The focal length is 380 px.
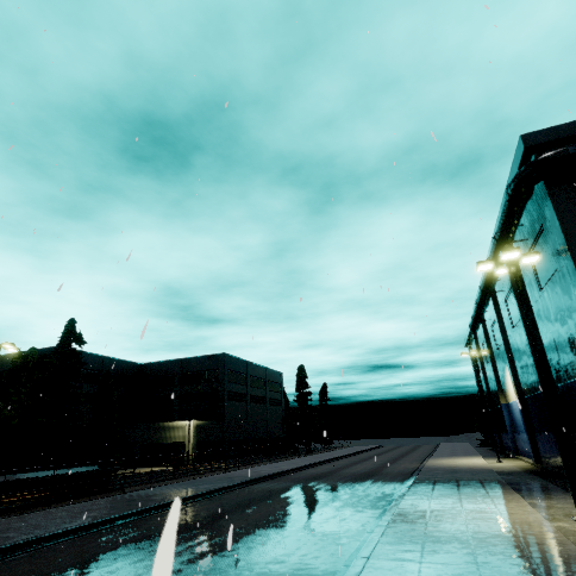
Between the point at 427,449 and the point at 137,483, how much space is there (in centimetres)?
5132

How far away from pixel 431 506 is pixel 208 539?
913 cm

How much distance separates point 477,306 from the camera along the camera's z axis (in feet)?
121

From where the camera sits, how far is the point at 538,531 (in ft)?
38.6

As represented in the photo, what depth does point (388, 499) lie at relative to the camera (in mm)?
19783

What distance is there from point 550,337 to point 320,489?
1662 centimetres

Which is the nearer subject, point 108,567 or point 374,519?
point 108,567

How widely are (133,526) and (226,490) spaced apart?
9752 mm

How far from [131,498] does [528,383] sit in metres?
29.2

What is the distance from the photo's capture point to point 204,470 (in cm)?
3822

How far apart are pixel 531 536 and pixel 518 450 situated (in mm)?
34026

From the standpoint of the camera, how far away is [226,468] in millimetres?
38360

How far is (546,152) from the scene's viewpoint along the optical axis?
17.4m

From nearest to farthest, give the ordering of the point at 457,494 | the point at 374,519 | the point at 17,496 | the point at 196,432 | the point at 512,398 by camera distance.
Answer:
the point at 374,519 → the point at 457,494 → the point at 17,496 → the point at 512,398 → the point at 196,432

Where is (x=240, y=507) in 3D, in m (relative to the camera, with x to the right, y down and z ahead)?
(-2.39, 11.00, 19.23)

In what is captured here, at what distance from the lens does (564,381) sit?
2195 centimetres

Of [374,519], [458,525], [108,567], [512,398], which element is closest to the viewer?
[108,567]

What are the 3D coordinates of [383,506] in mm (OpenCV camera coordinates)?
(4416, 10153, 18004)

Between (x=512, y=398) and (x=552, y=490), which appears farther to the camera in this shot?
(x=512, y=398)

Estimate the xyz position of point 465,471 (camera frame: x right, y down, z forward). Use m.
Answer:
(12.62, 13.11, 27.70)

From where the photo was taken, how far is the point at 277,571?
10009 millimetres

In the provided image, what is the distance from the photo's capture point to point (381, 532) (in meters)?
12.2

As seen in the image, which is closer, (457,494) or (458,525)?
(458,525)
